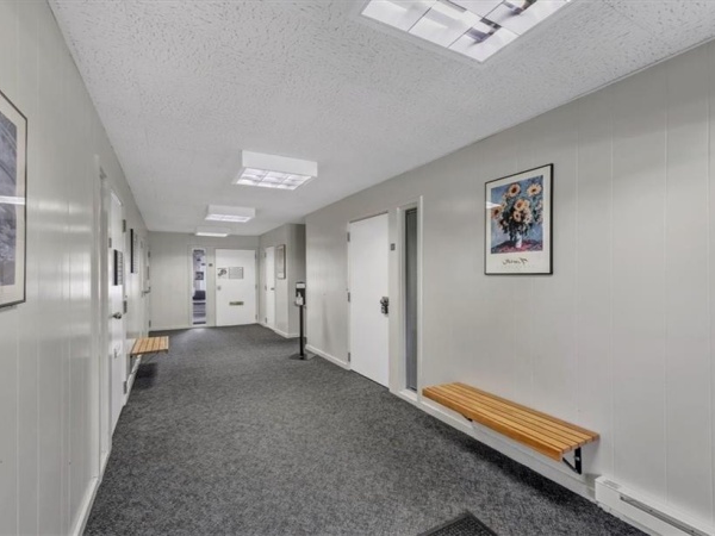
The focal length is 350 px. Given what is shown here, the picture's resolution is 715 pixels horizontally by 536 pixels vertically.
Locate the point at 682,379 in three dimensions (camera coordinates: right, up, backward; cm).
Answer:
(158, -54, -163)

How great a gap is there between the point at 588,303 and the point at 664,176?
765 millimetres

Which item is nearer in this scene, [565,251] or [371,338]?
[565,251]

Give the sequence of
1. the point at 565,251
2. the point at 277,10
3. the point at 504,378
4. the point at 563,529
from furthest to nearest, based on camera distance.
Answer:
the point at 504,378 > the point at 565,251 > the point at 563,529 > the point at 277,10

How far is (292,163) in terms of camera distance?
3.13m

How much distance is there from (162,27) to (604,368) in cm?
274

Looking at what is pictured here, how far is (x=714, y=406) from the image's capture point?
5.00 feet

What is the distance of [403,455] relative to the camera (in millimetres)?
2585

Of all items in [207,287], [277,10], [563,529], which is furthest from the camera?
[207,287]

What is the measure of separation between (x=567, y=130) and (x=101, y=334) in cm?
320

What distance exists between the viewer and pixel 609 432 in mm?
1913

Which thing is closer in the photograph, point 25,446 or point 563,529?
point 25,446

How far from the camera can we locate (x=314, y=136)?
2.63m

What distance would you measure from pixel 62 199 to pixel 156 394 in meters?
3.05

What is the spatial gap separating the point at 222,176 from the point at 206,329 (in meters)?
5.62

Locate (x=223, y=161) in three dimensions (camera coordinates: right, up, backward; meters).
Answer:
(-1.18, 0.95, -3.21)

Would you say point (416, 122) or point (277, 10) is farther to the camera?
point (416, 122)

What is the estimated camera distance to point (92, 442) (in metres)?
2.17

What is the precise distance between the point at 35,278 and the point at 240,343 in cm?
572

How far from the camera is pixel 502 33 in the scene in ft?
4.92

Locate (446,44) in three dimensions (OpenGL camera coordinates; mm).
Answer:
(399, 994, -1555)

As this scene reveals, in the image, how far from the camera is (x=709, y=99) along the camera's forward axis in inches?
60.8

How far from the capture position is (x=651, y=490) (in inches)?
68.3
